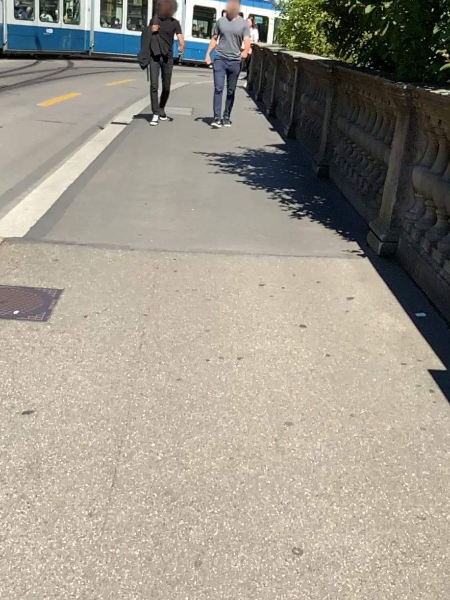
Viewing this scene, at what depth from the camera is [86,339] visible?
359 cm

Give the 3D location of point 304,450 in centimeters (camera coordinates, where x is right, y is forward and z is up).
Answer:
(27, 277, -52)

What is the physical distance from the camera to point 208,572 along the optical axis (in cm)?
210

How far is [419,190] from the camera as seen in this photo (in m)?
4.88

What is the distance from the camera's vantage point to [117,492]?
8.03 feet

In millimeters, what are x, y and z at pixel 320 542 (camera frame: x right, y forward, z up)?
(269, 2262, -683)

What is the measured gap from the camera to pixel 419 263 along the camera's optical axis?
15.5ft

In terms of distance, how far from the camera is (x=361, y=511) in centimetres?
243

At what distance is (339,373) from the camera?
3.41 meters

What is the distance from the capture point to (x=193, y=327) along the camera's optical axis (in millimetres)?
3781

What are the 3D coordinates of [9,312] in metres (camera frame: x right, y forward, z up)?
(-1.01, 3.83, -0.06)

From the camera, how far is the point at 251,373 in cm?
335
